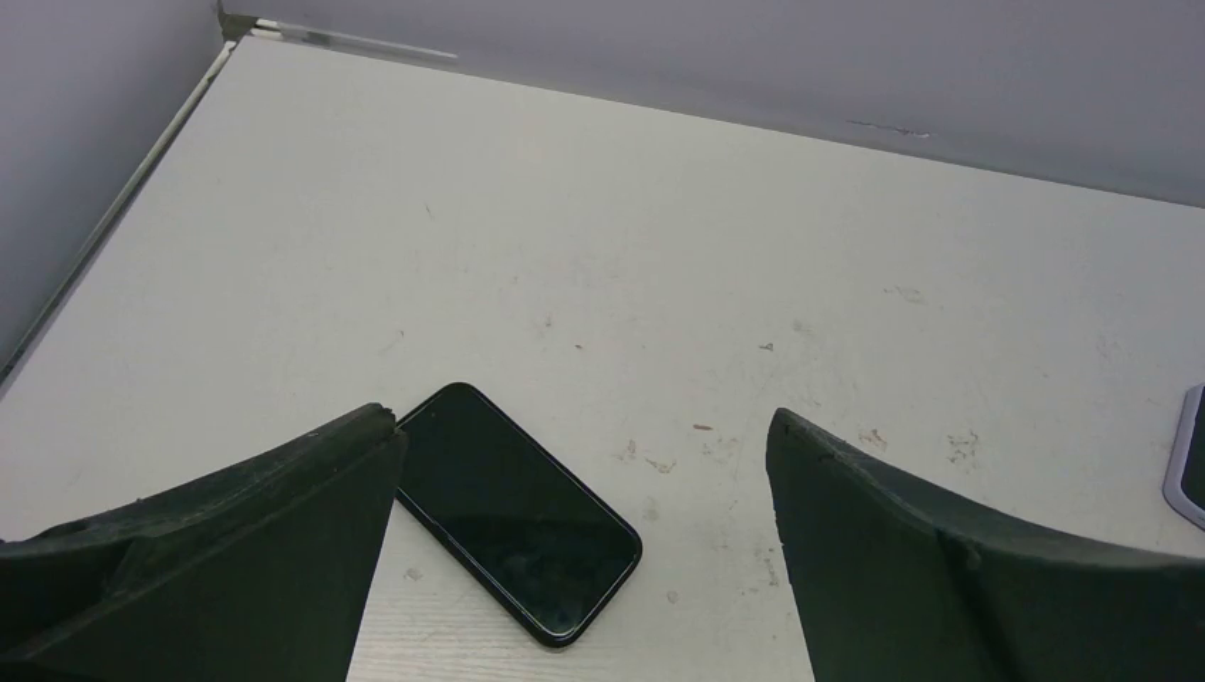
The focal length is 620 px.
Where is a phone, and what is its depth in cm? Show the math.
Location: (546, 546)
Edges: (413, 412), (604, 604)
Apparent size = √((604 - 413)² + (604 - 412)²) = 271 px
Actual size ≈ 14.9 cm
Distance = focal length · actual size / apparent size = 620 · 14.9 / 271 = 34.1 cm
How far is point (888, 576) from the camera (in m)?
0.083
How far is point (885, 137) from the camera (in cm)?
67.3
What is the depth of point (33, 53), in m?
0.380
